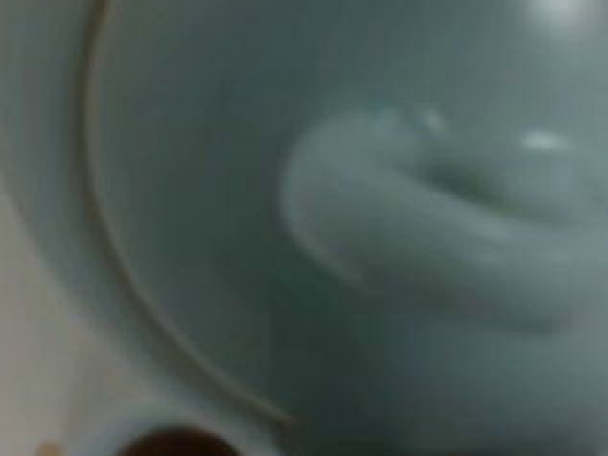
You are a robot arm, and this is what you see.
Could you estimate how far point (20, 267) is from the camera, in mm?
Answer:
Roughly 327 millimetres.
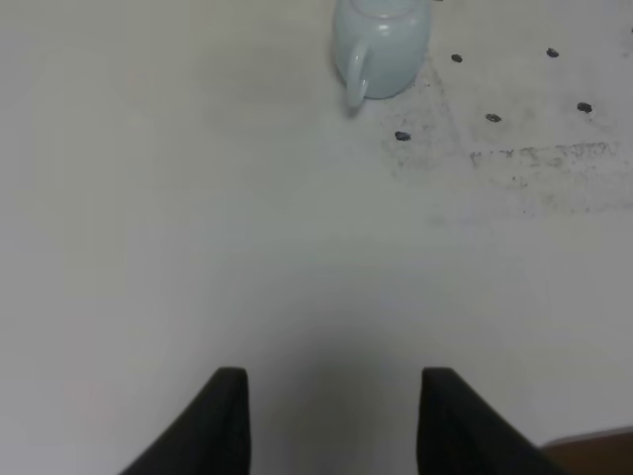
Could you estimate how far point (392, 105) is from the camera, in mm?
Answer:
Roughly 454 millimetres.
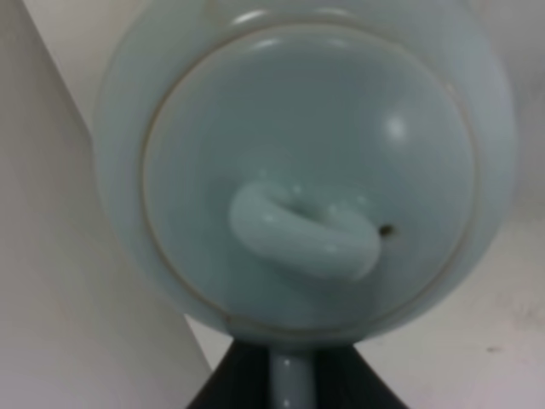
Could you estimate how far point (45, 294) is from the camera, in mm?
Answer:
Roughly 287 millimetres.
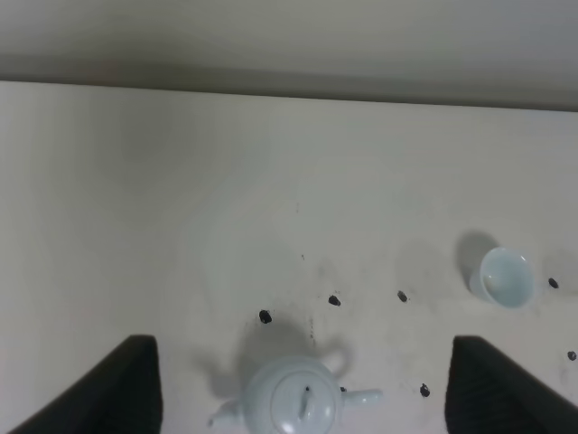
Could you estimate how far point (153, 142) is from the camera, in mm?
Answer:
Roughly 475 millimetres.
